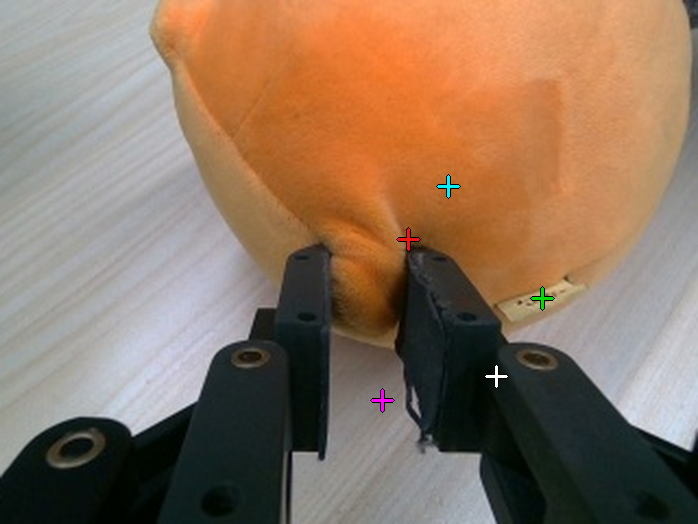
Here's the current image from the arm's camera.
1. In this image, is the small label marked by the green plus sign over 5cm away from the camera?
yes
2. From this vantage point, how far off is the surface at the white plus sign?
approx. 7.4cm
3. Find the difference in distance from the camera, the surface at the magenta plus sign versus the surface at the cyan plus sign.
approx. 6.0cm
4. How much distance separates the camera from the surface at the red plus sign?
approx. 10.2cm
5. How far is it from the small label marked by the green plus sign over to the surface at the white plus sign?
approx. 4.5cm
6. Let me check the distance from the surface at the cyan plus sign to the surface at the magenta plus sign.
approx. 8.5cm
